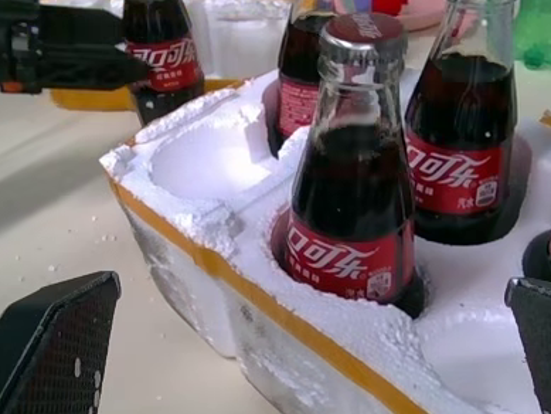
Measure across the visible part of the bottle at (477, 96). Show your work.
True size ≈ 4.0 cm
Endpoints: (413, 93), (514, 98)
Size in the image = √((514 - 413)² + (98 - 93)²) = 101 px
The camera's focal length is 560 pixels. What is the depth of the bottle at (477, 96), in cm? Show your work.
Distance from the camera = focal length × true size / size in the image = 560 × 4.0 / 101 = 22.2 cm
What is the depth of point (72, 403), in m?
0.08
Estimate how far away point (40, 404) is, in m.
0.07
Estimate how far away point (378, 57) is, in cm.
17.2
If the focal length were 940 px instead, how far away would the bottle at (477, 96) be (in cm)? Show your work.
Distance from the camera = focal length × true size / size in the image = 940 × 4.0 / 101 = 37.2 cm
